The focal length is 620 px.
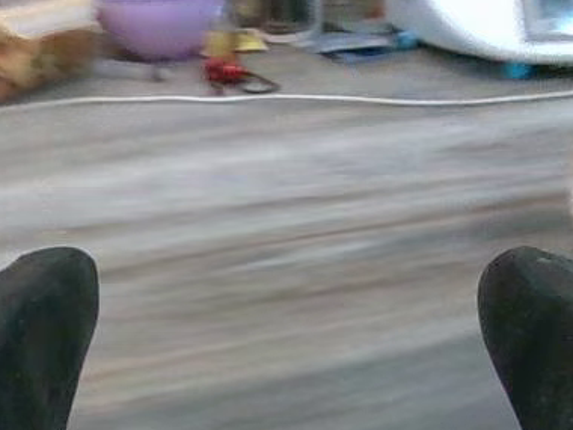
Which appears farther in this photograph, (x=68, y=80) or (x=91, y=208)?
(x=68, y=80)

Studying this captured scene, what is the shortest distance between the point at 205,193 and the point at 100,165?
8.0cm

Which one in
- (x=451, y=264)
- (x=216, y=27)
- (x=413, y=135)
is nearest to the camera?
(x=451, y=264)

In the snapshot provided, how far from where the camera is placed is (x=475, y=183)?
33.0cm

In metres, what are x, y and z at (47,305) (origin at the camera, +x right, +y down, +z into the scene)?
(-0.032, 0.012, 0.079)

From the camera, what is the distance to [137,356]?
0.685 ft

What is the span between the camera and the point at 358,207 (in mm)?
306

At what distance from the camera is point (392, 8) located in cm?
61.4

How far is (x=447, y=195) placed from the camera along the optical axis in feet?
1.04

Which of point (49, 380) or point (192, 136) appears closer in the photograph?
point (49, 380)

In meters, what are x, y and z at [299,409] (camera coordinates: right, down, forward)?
(0.004, 0.060, 0.187)

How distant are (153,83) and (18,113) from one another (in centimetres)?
11.3

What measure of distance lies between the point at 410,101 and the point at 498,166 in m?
0.12

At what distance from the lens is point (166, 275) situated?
253 millimetres

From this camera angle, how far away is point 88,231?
28.7cm

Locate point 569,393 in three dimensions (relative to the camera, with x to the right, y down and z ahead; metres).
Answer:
(0.035, 0.022, 0.077)

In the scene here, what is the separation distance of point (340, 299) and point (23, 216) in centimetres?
17.0

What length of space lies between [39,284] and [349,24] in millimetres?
641

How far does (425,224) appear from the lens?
0.954 feet

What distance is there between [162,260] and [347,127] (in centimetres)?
18.9

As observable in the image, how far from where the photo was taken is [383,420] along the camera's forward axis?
18.3 centimetres

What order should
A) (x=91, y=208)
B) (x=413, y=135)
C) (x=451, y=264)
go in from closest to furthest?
(x=451, y=264) < (x=91, y=208) < (x=413, y=135)

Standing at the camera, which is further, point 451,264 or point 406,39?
point 406,39
